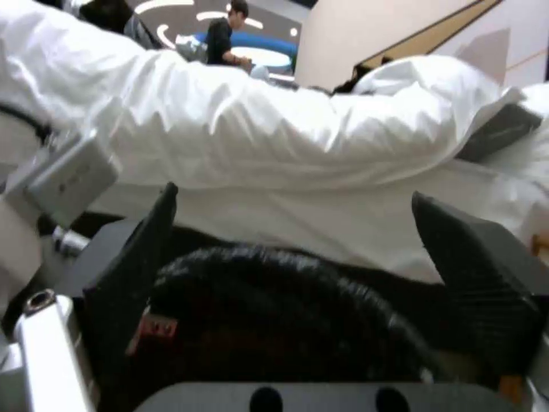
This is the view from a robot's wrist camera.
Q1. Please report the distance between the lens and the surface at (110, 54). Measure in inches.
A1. Roughly 16.4in from the viewpoint.

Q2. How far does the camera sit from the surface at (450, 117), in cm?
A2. Roughly 53.7cm from the viewpoint.

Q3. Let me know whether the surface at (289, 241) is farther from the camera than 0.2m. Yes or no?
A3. yes

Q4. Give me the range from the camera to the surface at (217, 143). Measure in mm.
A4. Roughly 434mm.

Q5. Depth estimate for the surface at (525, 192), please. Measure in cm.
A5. Roughly 61.1cm from the viewpoint.

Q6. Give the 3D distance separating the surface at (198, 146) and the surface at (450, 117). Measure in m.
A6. 0.474m

